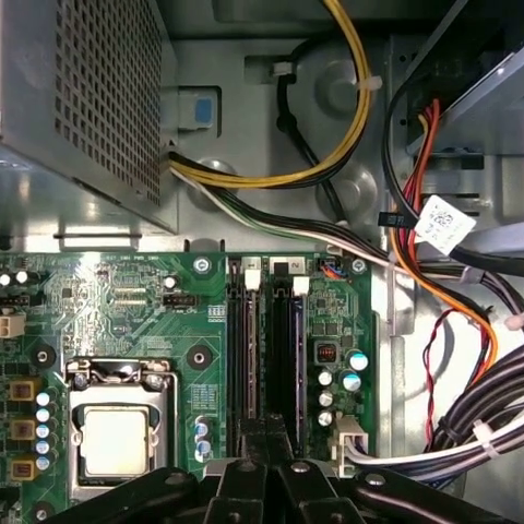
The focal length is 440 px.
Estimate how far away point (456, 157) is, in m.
0.204
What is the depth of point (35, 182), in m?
0.092
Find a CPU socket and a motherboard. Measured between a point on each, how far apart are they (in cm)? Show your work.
CPU socket: at (122, 399), depth ≈ 19.7 cm
Motherboard: at (55, 377), depth ≈ 20.4 cm
Offset across the image ≈ 3.5 cm
Depth offset = 20.4 − 19.7 = 0.7 cm
Straight-line distance = √(offset across the image² + depth offset²) = √(3.5² + 0.7²) = 3.6 cm
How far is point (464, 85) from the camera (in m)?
0.145
